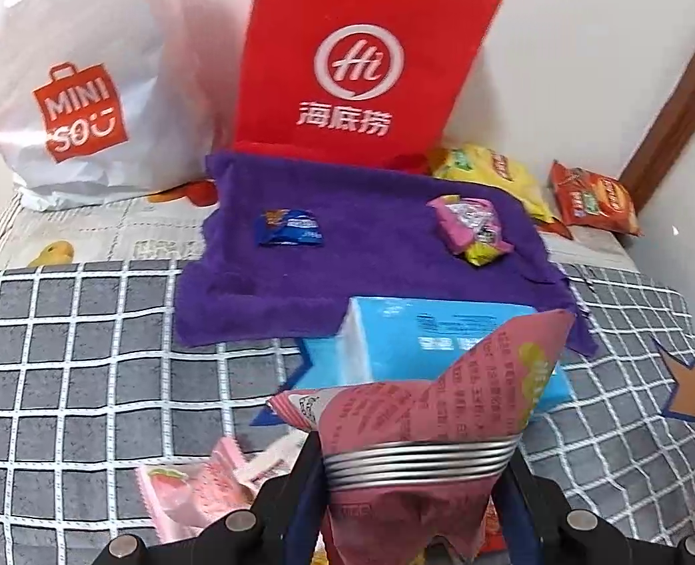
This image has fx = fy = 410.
**Which is nearer to the camera, would you say: the surface at (x=534, y=37) or the surface at (x=562, y=187)?**
The surface at (x=534, y=37).

**The surface at (x=632, y=534) and the surface at (x=654, y=331): distance (meters)?**
About 0.309 m.

**Locate a dark pink snack packet with one point. If something is missing from the image, reply "null".**
(x=437, y=429)

